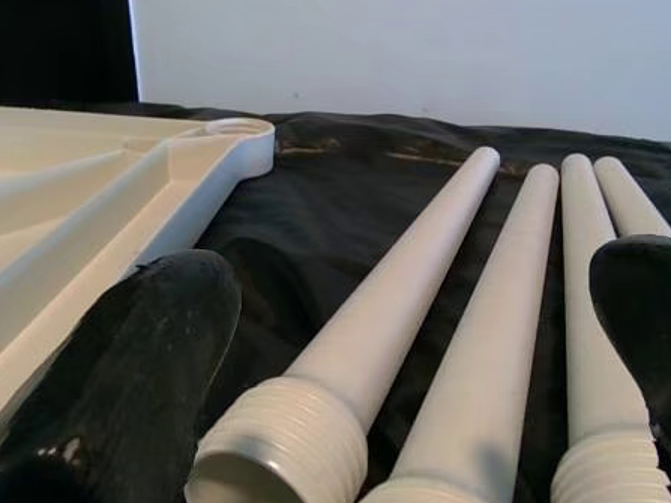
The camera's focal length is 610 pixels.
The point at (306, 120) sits 0.565m from the camera.
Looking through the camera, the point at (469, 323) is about 0.251m away.
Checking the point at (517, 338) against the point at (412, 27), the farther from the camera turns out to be the point at (412, 27).
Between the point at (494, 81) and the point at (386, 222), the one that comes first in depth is the point at (386, 222).
